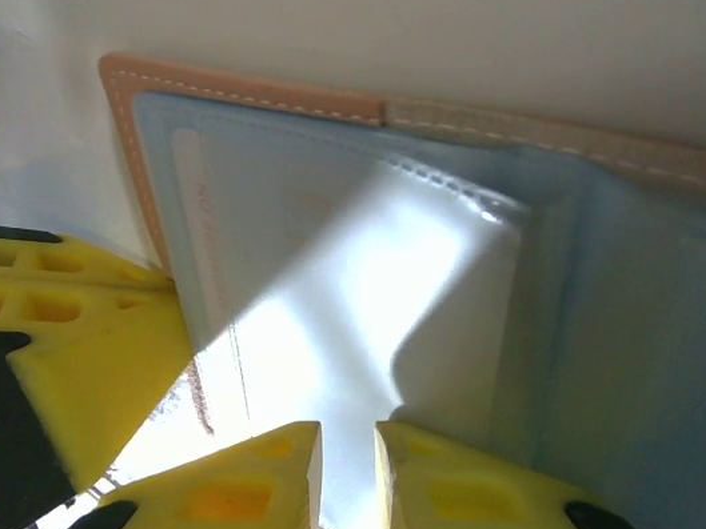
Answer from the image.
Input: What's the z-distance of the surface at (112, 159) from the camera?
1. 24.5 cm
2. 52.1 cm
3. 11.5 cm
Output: 3. 11.5 cm
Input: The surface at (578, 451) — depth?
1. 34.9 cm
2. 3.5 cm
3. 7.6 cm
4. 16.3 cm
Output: 3. 7.6 cm
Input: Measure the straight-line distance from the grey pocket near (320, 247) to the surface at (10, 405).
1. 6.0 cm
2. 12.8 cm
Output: 1. 6.0 cm
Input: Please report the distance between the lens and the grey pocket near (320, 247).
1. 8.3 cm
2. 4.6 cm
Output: 1. 8.3 cm
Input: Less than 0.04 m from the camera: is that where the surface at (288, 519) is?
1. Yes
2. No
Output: 2. No
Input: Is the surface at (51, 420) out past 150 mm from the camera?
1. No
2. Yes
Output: 1. No
